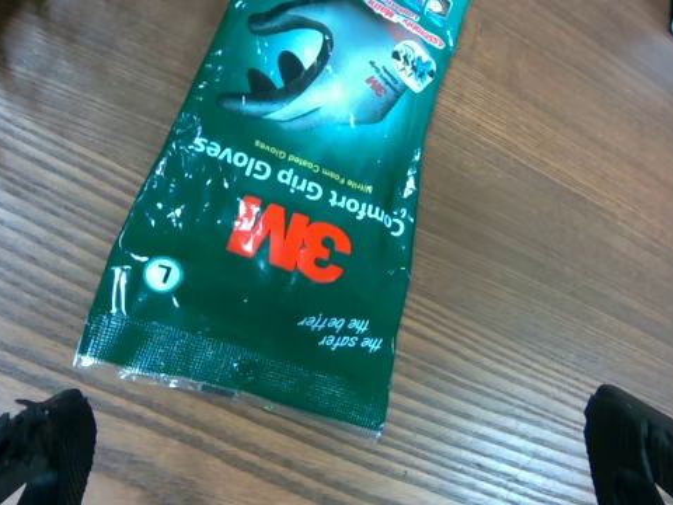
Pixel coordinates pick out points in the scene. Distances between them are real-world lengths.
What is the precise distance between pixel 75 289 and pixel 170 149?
0.07 metres

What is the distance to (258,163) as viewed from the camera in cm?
22.3

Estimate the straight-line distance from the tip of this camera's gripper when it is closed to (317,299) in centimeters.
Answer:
12.5

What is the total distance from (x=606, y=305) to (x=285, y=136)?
246 mm

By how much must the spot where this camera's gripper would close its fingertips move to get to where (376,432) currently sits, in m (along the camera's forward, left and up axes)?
(0.135, -0.018, -0.058)

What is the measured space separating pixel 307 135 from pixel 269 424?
0.14 metres

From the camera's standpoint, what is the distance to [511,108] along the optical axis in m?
0.32

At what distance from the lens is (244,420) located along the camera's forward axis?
8.27 inches

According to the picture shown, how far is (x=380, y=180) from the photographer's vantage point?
244 mm

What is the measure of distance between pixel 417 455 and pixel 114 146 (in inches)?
8.47

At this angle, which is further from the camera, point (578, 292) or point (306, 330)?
point (578, 292)

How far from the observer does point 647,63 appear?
39.6cm

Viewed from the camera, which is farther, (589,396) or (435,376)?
(589,396)

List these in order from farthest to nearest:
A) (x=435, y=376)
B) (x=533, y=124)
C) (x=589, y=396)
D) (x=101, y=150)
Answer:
(x=533, y=124) > (x=589, y=396) > (x=435, y=376) > (x=101, y=150)

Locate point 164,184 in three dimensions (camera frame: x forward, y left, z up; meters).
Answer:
(0.209, 0.078, 0.031)

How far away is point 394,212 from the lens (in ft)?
0.80

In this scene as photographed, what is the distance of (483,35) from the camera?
32.7 centimetres

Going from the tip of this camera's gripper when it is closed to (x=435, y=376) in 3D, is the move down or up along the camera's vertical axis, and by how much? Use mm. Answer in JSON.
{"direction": "down", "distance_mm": 35}

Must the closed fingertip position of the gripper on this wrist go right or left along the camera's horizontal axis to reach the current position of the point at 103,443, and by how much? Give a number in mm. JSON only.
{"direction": "left", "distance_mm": 48}

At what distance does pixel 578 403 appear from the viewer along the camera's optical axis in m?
0.28

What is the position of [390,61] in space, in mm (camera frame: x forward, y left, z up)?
(264, -32, 111)

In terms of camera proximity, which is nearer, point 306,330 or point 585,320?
point 306,330

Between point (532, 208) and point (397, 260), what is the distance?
4.95 inches

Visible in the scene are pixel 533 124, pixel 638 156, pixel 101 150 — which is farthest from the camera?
pixel 638 156

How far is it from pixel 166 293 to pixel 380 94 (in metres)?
0.16

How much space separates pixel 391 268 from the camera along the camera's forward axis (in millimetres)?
234

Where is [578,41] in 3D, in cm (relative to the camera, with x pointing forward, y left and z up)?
(36.7, -20.0, 17.4)
